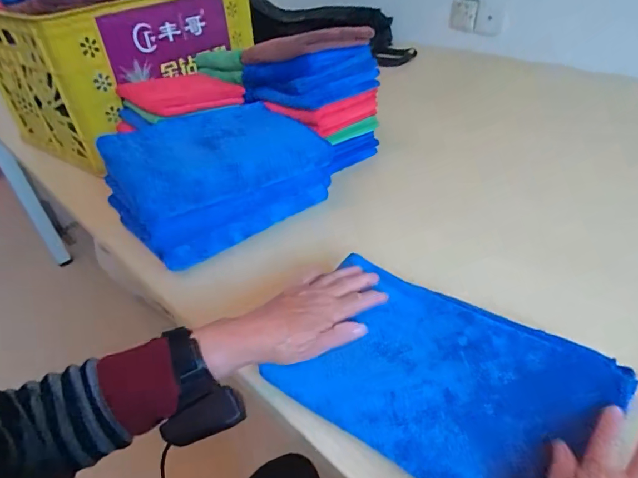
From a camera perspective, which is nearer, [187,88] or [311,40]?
[311,40]

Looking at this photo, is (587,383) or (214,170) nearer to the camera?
(587,383)

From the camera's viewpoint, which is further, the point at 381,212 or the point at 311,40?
the point at 381,212

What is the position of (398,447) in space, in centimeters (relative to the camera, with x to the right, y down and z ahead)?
(6.5, 17.0, 34.5)

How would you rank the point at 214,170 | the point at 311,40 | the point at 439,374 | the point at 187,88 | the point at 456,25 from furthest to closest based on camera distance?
the point at 456,25
the point at 187,88
the point at 311,40
the point at 214,170
the point at 439,374

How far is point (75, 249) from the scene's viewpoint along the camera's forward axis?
211.2cm

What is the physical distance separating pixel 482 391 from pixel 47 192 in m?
2.300

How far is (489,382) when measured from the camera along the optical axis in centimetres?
38.0

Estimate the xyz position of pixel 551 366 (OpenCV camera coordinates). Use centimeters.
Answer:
(21.0, 11.6, 38.4)

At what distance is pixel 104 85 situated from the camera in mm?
800

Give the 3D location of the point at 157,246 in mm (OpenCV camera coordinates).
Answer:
(-214, 10, 562)

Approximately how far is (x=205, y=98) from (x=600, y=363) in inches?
28.03

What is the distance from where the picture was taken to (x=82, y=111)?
811 mm

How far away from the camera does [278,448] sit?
689 mm

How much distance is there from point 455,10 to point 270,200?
110.7cm

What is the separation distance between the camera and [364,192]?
84.7 centimetres

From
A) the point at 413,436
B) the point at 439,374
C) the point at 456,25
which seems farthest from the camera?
the point at 456,25

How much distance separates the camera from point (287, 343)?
1.262 ft

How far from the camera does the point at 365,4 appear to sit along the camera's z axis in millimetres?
1372

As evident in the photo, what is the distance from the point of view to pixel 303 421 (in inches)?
15.85

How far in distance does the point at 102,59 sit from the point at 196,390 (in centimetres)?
67.4

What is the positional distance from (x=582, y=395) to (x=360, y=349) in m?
0.193

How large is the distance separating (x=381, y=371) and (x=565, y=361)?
16.7 cm
